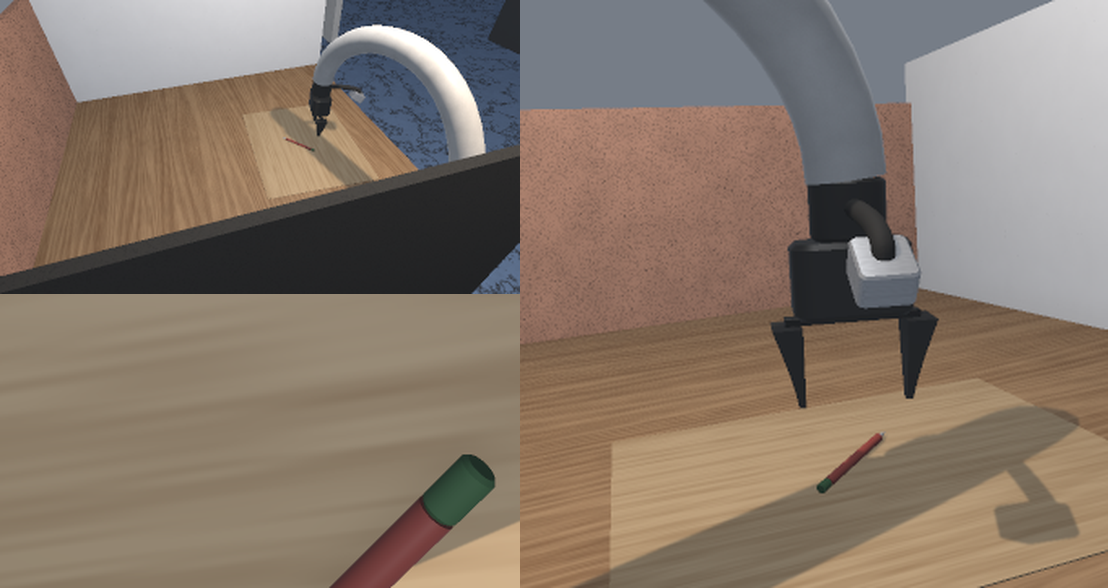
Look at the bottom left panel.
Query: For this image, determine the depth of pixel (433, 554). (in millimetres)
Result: 219 mm.
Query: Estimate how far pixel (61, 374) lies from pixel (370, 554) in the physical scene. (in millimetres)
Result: 66 mm.
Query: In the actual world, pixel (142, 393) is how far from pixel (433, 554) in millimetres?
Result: 65 mm.
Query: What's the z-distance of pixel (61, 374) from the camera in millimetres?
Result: 202 mm.
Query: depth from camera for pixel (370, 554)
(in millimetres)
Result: 213 mm.
